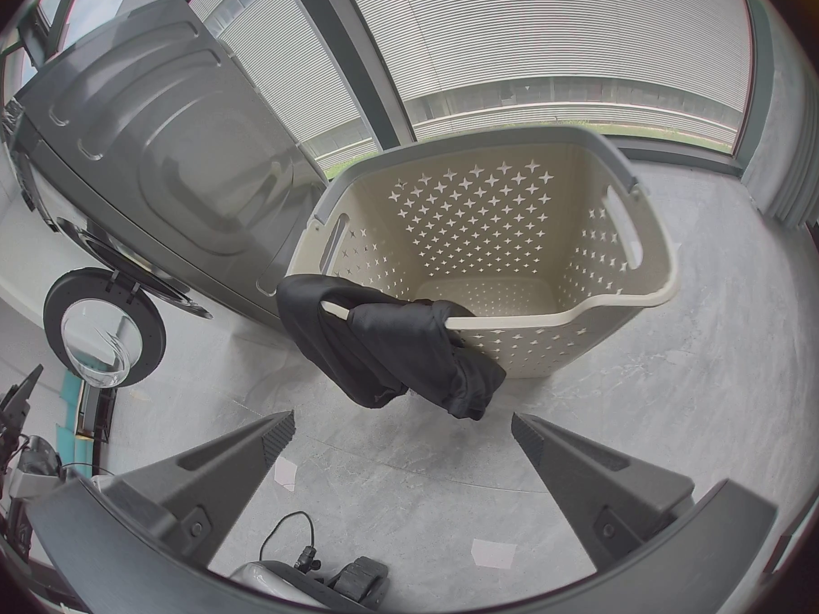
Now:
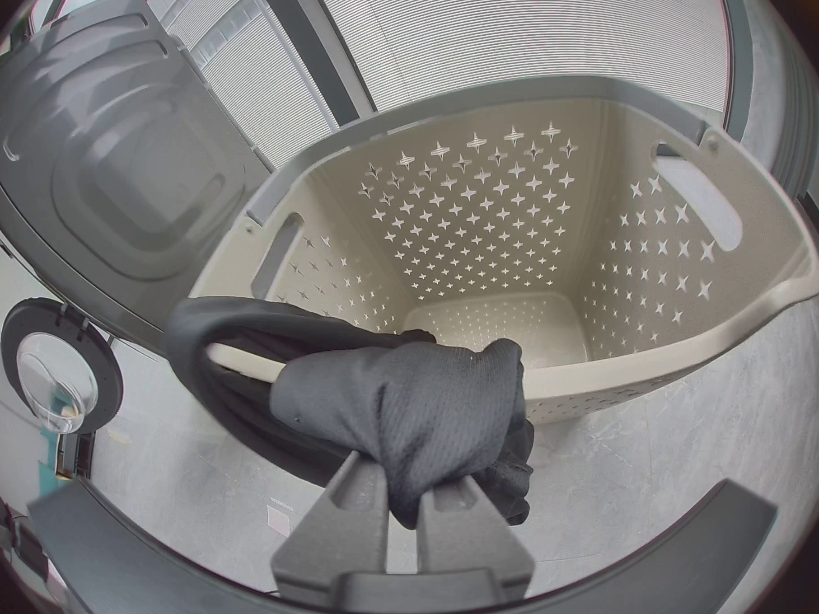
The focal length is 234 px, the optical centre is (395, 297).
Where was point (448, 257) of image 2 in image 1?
[453, 245]
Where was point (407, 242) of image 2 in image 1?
[422, 233]
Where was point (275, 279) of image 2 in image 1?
[332, 261]
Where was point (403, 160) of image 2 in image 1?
[423, 178]
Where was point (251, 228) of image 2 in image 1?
[318, 227]
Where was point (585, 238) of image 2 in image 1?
[559, 241]
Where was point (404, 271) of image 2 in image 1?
[419, 254]
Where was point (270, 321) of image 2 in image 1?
[348, 290]
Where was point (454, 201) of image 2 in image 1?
[459, 208]
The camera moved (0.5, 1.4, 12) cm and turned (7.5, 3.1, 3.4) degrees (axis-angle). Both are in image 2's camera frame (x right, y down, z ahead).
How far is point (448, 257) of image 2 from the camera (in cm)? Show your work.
Match in image 1: (453, 245)
Lens distortion: small
Corrected for the turn = (453, 245) rotated by (-7.5, -3.1, -3.4) degrees = (436, 274)
Disparity in y = 274 - 257 = 17 px
Pixels from centre = 274 - 297 = -23 px
Depth = (focal length * move down - pixels from centre * move ahead) / disparity = (234 * 1.4 - (-23) * 12) / 17 = (327.6 - (-276)) / 17 = 603.6 / 17 = 35.5 cm
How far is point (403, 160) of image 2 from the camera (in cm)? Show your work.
Match in image 1: (423, 178)
Lens distortion: too large to triangulate
Estimated depth: about 24.0 cm
